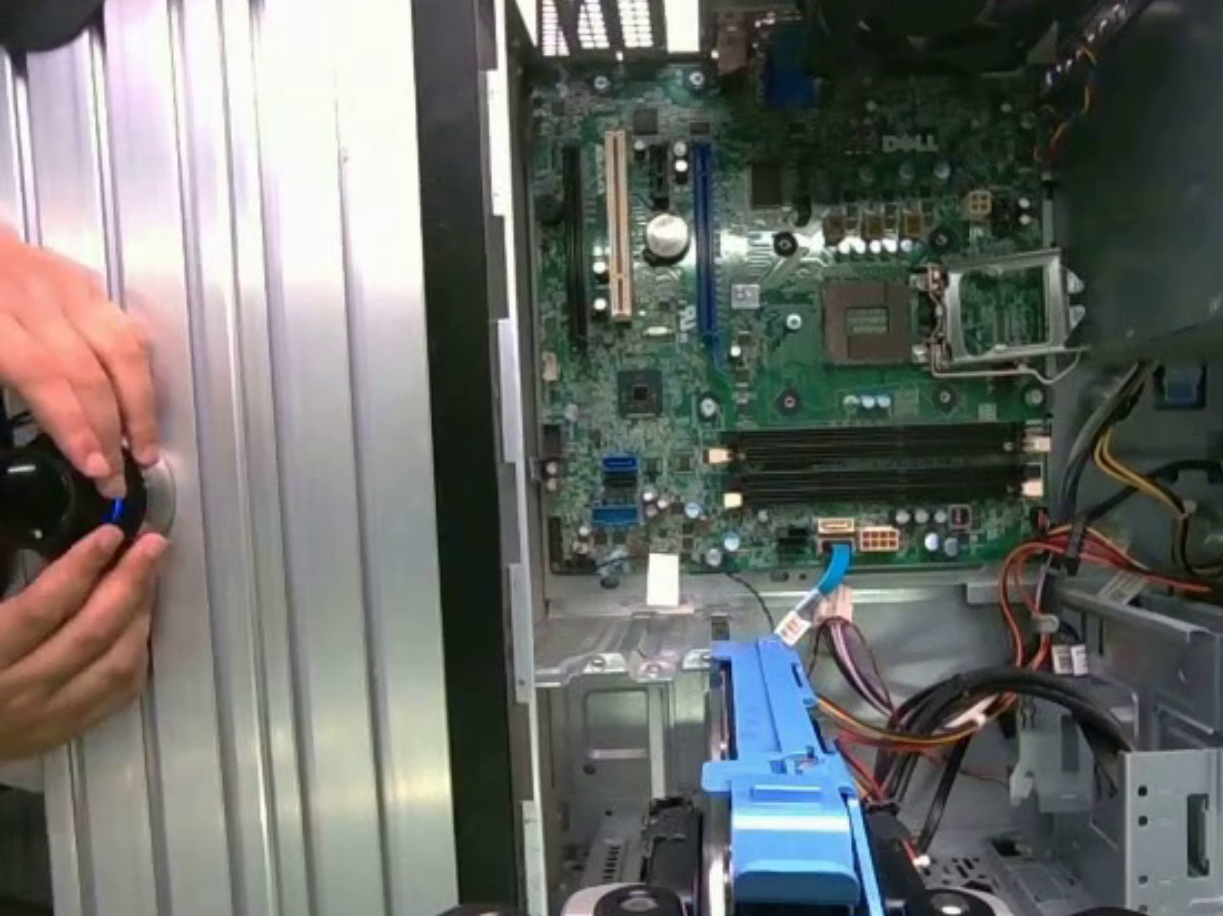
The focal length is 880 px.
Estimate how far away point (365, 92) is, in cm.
42.9
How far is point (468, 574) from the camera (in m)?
0.268
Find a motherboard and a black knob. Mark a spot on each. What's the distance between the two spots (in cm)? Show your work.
Motherboard: pixel (803, 290), depth ≈ 41.7 cm
Black knob: pixel (52, 503), depth ≈ 39.3 cm
Offset in the image plane ≈ 35.7 cm
Depth offset = 41.7 − 39.3 = 2.4 cm
Total distance = √(offset in the image plane² + depth offset²) = √(35.7² + 2.4²) = 35.8 cm
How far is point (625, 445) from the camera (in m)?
0.419
